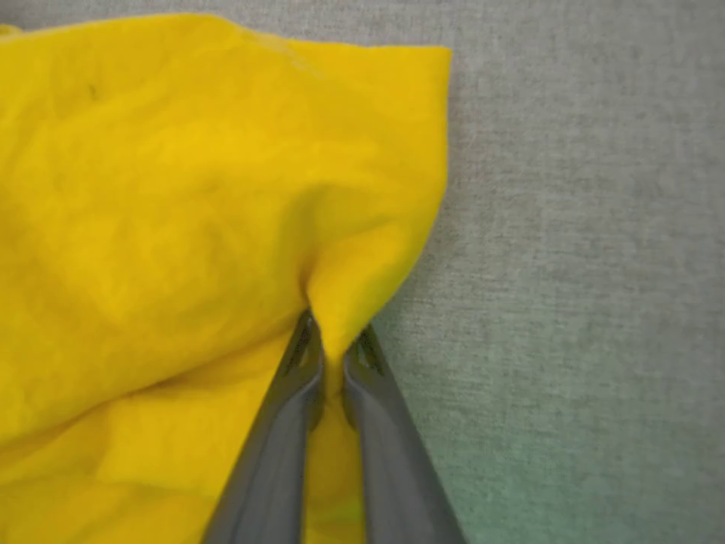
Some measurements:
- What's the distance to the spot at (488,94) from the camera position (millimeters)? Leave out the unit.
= 101
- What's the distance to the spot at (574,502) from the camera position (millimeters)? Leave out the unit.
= 92
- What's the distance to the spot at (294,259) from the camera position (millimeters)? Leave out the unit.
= 88
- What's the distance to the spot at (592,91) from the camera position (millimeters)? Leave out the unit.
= 101
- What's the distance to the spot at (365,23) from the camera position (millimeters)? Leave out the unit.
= 106
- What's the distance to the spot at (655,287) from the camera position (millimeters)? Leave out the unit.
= 95
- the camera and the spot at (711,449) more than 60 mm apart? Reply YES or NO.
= YES
